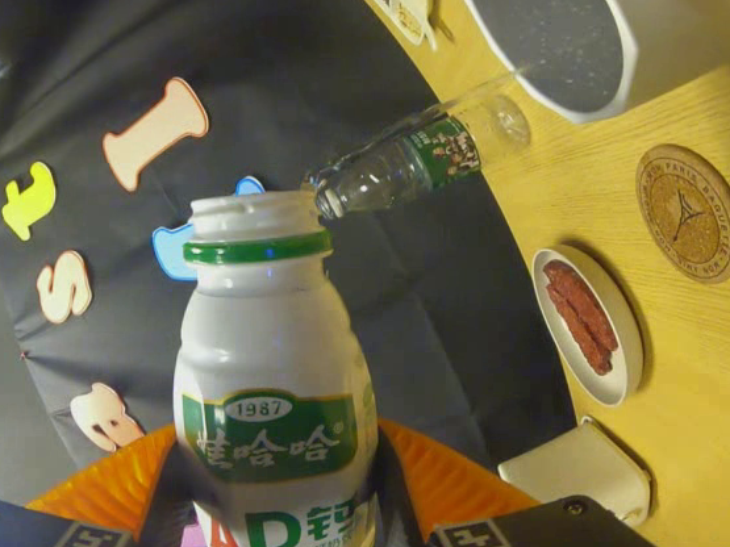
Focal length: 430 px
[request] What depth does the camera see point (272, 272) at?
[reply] The depth is 9.7 cm.
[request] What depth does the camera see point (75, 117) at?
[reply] The depth is 81.3 cm.
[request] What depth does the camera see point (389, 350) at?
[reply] The depth is 73.8 cm.
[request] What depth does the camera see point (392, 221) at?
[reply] The depth is 71.9 cm.
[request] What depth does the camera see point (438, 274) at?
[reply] The depth is 71.2 cm.
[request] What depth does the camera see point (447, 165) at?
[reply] The depth is 34.4 cm.
